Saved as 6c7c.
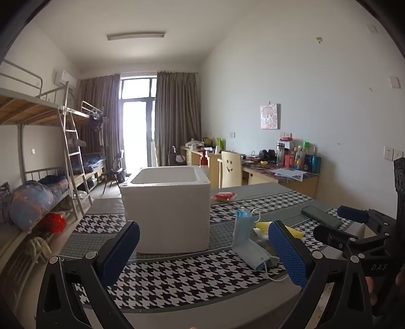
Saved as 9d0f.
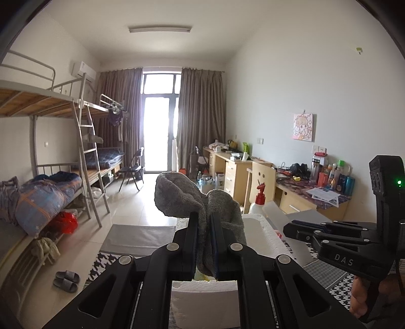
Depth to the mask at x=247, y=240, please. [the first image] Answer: It's 31.9 centimeters away.
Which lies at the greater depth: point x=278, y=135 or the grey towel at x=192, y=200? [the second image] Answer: Point x=278, y=135 is more distant.
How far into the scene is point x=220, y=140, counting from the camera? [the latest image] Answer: Depth: 381.9 centimeters.
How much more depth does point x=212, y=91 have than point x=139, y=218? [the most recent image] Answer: The gap is 162.8 centimeters.
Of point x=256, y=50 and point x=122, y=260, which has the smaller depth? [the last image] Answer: Point x=122, y=260 is the nearer one.
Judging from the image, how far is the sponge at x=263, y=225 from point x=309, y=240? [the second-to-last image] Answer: My estimate is 15.1 centimeters.
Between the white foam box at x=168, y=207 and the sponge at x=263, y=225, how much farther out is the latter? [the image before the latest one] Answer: 5.4 centimeters behind.
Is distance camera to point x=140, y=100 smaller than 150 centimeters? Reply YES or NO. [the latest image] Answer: NO
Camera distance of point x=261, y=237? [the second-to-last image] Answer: I'd say 32.7 centimeters.
